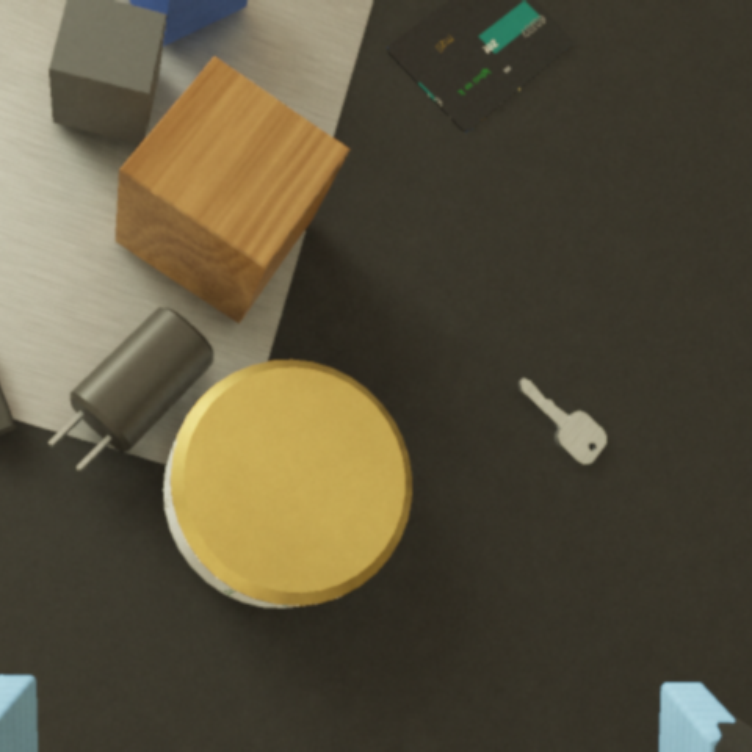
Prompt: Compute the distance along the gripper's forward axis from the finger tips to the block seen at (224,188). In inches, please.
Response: 6.3 in in the pointing direction.

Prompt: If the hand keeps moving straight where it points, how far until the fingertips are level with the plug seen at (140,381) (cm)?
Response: 15.9 cm more.

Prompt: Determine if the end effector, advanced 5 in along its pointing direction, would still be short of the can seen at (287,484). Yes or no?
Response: yes

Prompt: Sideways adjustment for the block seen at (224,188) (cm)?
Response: Estimate: 4.2 cm left.

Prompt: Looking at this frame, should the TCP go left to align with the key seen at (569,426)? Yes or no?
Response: no

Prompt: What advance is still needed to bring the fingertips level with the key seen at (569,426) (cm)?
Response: Around 22.8 cm forward.

